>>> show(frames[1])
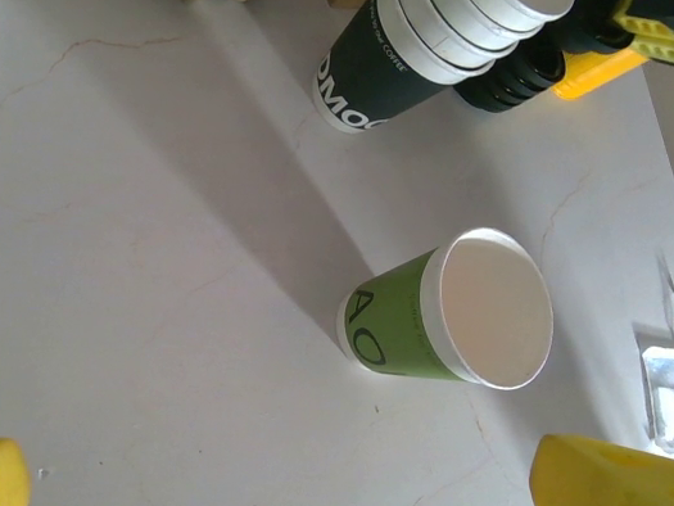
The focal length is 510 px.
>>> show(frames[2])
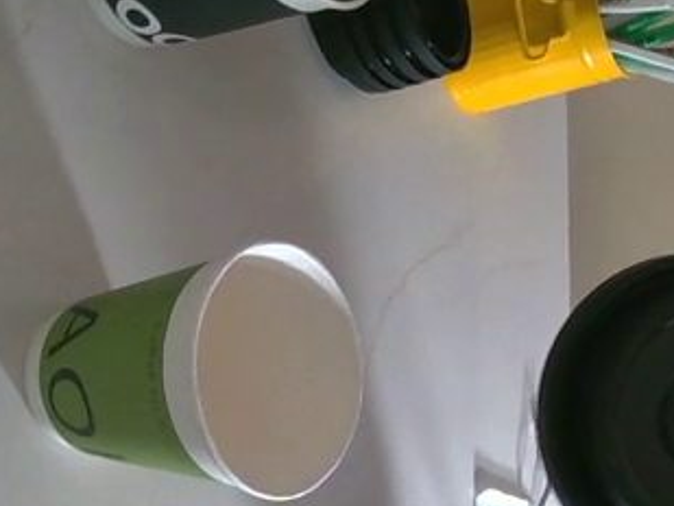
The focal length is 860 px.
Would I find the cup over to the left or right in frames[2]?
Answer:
left
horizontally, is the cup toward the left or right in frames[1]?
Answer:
right
